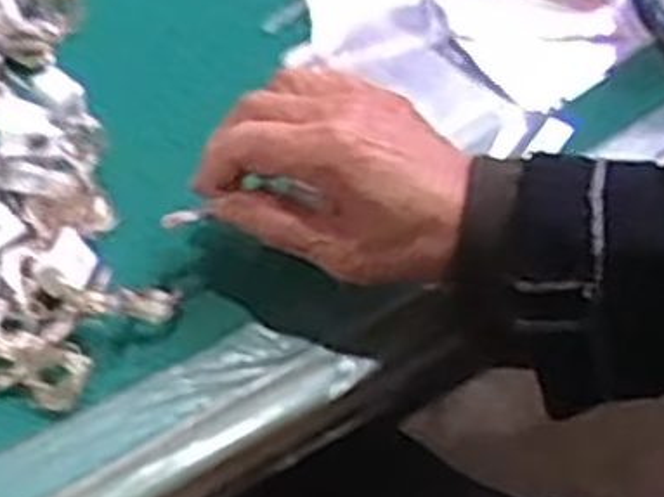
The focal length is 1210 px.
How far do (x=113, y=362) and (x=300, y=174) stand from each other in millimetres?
115

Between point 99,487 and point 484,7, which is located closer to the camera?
point 99,487

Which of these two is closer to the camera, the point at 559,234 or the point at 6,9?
the point at 559,234

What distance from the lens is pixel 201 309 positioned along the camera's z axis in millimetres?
533

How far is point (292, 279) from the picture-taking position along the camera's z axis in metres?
0.548

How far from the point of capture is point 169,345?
1.715 feet

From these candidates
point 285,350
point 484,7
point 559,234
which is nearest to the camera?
point 559,234

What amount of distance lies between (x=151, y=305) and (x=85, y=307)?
28 millimetres

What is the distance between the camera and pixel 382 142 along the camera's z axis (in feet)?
1.609

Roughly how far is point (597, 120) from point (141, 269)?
0.239m

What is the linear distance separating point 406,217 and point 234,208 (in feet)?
0.254

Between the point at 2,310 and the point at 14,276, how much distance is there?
19 mm

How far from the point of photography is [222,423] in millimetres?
503

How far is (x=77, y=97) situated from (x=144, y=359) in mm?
140

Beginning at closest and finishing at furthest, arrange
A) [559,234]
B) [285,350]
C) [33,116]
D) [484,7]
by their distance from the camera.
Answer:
[559,234]
[285,350]
[33,116]
[484,7]

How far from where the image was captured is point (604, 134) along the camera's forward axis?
606mm

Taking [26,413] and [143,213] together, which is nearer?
[26,413]

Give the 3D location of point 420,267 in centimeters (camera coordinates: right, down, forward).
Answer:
(3.6, 0.8, 49.5)

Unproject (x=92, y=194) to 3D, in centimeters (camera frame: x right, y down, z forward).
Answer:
(-11.0, -2.5, 56.0)

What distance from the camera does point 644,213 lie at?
0.469 m

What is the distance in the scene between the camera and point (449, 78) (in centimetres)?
63.6

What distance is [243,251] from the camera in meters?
0.553

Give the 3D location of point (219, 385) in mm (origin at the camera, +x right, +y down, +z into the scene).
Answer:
(-47, 57, 510)
